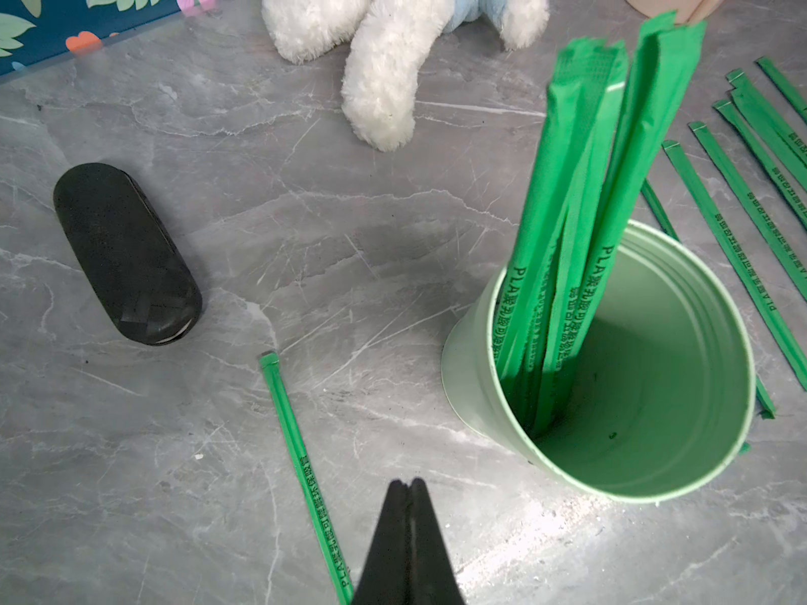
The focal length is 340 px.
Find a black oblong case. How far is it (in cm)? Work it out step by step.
Pixel: (131, 261)
Edge pixels: (76, 165), (175, 340)
Apparent span = √((175 - 76)² + (340 - 165)²) = 201 px
Physical span ≈ 16.7 cm
Depth = focal length · physical span / apparent span = 340 · 16.7 / 201 = 28.2 cm
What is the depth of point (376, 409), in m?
0.271
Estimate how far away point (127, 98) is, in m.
0.334
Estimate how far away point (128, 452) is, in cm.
26.1
